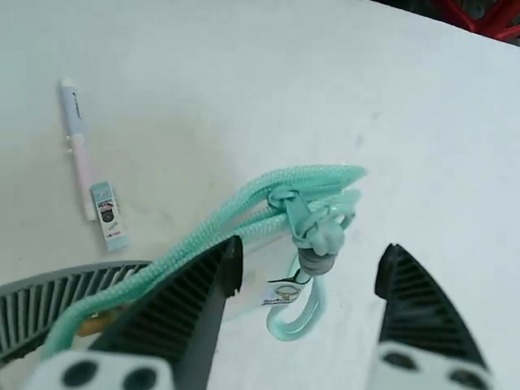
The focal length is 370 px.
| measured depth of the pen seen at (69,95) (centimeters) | 33 |
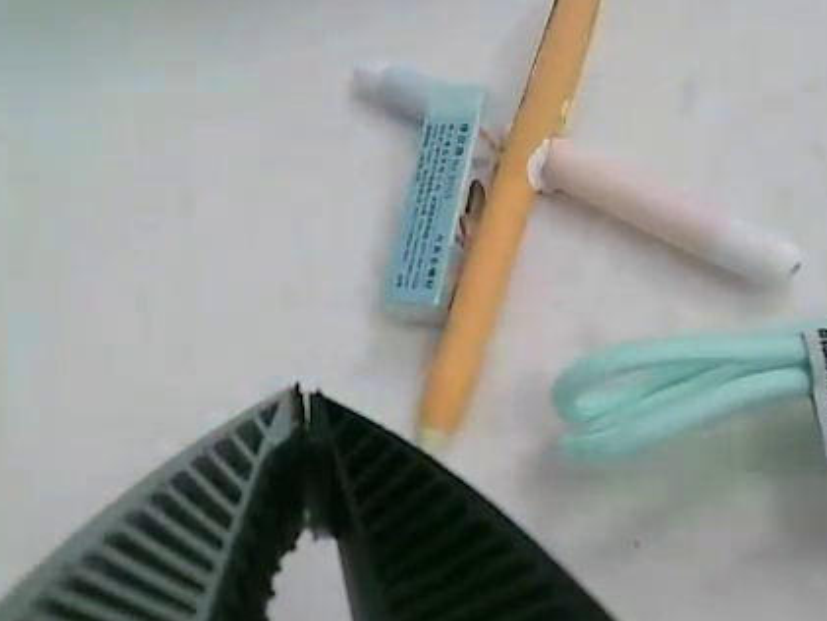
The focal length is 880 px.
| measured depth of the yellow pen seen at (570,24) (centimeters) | 23 |
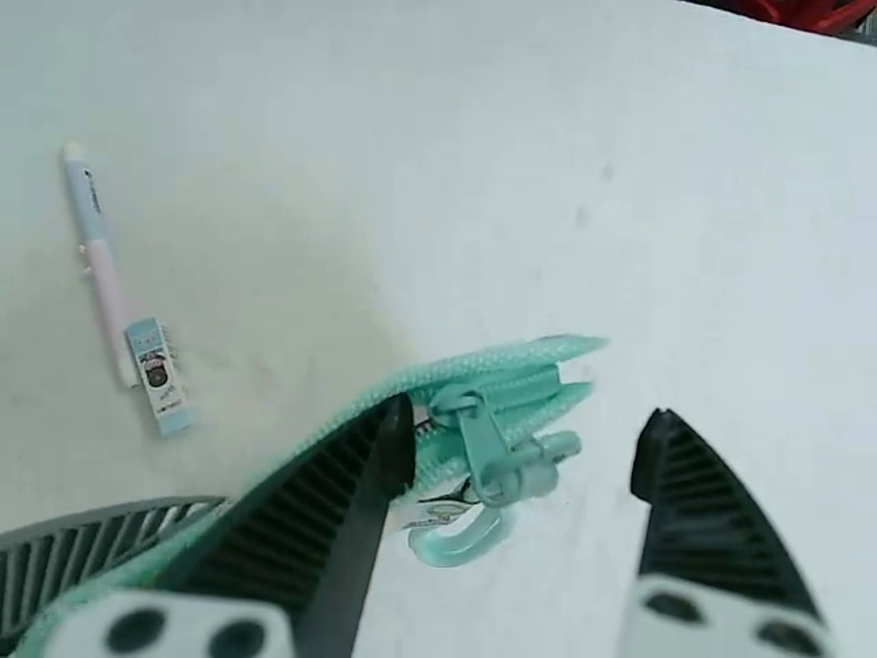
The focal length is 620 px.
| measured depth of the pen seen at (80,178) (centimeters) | 32 |
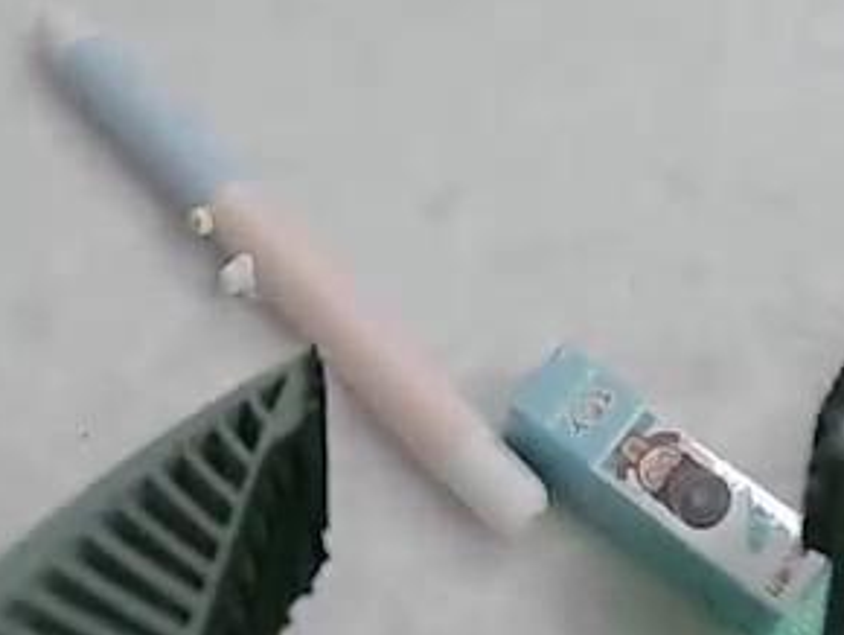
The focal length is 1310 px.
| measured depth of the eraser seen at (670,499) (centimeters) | 19 |
